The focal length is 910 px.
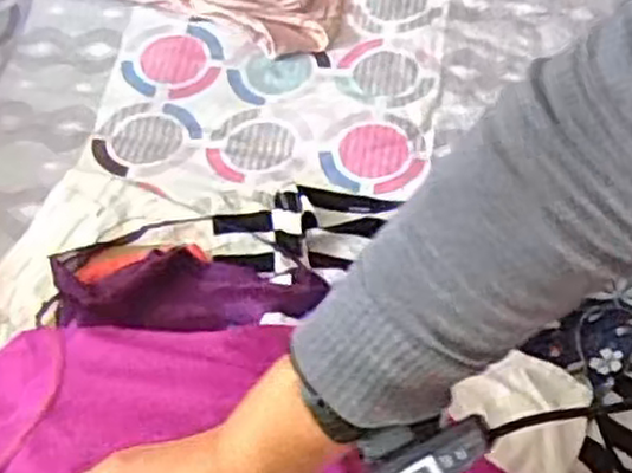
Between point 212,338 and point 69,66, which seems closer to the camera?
point 212,338

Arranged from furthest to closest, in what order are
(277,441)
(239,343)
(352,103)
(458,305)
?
(352,103), (239,343), (277,441), (458,305)

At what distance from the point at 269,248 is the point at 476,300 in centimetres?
45.2

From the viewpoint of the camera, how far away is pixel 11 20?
98.1cm

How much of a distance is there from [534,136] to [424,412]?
0.14 meters

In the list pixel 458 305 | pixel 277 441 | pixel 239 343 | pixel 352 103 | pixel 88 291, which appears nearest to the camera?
pixel 458 305

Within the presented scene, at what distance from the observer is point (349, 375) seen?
403 millimetres

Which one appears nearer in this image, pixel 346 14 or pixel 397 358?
pixel 397 358

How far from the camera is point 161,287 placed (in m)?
0.76

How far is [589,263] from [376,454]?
0.14 m

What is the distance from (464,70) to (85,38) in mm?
395

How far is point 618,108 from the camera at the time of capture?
317mm

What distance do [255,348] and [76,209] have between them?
0.29m

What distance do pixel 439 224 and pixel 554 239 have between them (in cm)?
4.7

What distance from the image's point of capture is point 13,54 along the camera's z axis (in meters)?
0.95

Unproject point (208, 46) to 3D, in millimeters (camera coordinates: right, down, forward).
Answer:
(-110, -196, 935)

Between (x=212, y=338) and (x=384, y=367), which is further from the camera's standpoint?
(x=212, y=338)

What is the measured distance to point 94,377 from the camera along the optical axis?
0.63 meters

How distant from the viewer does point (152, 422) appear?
589 mm

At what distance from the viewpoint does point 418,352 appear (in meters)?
0.39

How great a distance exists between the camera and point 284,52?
932 mm

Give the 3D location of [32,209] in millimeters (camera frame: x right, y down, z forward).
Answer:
(-261, -26, 860)

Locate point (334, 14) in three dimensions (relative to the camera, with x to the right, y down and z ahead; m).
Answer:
(0.019, -0.232, 0.941)
